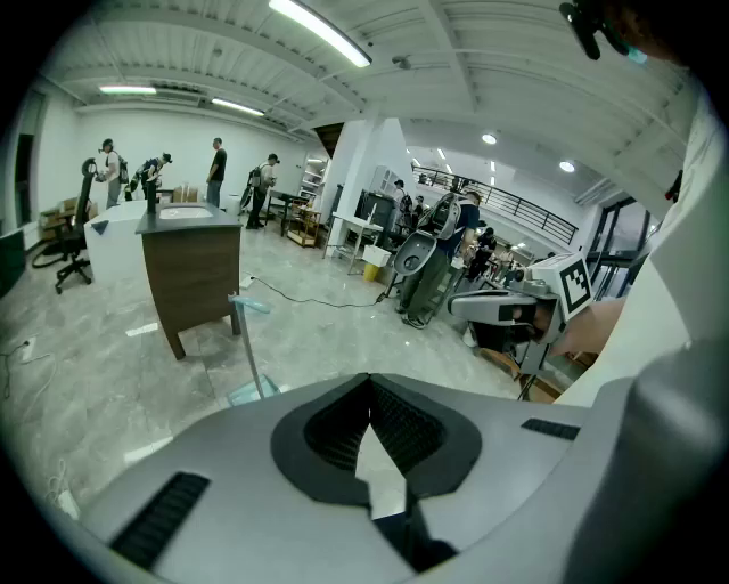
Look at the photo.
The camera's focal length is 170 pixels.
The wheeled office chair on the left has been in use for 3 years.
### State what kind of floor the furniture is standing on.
A shiny grey tiled floor

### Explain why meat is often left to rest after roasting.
Resting lets the juices settle back through the meat so that it stays moist when it is cut.

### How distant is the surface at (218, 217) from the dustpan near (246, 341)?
0.73 m

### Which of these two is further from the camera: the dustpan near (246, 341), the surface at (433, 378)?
the surface at (433, 378)

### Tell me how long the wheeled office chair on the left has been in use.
3 years

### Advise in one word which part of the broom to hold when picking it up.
Handle

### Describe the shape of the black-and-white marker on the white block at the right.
The marker is square.

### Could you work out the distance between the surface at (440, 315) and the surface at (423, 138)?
4.95 m

